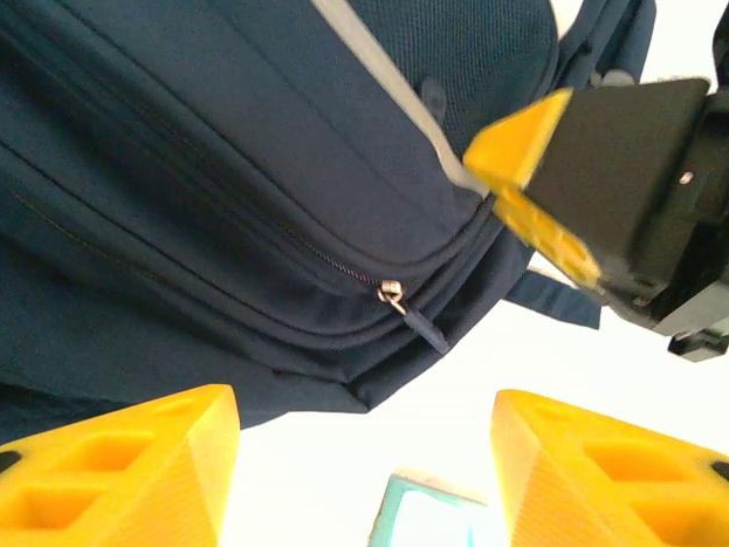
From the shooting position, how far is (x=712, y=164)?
12.5cm

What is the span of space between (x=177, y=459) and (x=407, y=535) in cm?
20.1

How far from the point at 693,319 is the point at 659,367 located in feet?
1.015

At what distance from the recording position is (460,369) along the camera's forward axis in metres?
0.258

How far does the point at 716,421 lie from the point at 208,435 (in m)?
0.508

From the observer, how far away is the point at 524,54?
184 millimetres

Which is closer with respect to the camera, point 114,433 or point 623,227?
point 114,433

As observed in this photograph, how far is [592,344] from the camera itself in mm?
327

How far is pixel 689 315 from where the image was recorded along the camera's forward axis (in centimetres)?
11.8

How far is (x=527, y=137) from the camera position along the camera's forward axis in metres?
0.143

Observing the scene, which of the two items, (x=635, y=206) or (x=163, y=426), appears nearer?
(x=163, y=426)

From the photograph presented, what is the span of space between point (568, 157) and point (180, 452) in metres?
0.126

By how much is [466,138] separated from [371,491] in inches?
6.64

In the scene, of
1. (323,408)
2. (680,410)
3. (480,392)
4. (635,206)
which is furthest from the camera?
(680,410)

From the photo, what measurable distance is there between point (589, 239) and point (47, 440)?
13.0 cm

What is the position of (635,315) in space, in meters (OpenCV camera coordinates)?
(0.086, 0.013, 0.143)

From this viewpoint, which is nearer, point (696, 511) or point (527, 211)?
point (696, 511)

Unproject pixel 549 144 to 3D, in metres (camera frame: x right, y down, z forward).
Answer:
(0.056, -0.039, 0.138)

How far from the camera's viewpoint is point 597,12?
0.769 ft

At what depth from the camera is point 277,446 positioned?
199 mm

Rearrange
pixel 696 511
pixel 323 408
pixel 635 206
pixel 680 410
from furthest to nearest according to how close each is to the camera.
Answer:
pixel 680 410 → pixel 323 408 → pixel 635 206 → pixel 696 511

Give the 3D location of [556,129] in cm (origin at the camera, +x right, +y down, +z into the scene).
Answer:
(5.8, -4.4, 13.8)

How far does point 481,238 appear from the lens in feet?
0.603
